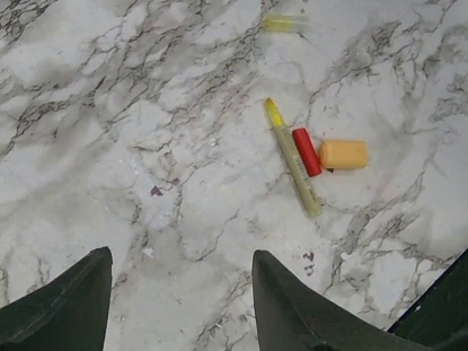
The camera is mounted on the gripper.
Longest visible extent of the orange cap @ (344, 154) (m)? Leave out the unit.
0.042
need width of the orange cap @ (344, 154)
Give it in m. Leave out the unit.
0.023
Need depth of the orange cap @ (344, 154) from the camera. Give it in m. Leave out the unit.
0.366
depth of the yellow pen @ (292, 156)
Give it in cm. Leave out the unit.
36.6
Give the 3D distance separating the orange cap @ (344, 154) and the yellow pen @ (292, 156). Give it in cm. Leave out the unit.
4.3
